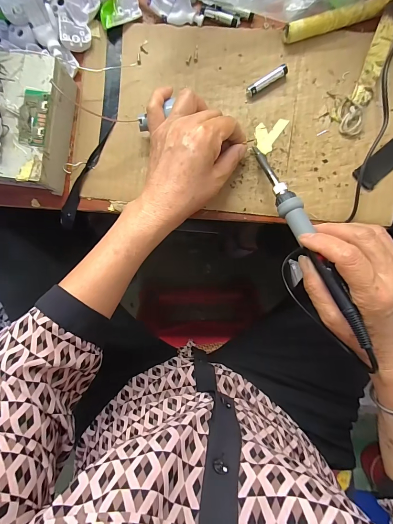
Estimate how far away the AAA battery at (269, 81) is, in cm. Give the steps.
Edge pixels: (246, 94), (287, 67)
Physical span ≈ 5.1 cm
Span in the image = √((287 - 246)² + (94 - 67)²) = 49 px
Focal length ≈ 290 px
Depth = focal length × physical span / span in the image = 290 × 5.1 / 49 = 30.2 cm
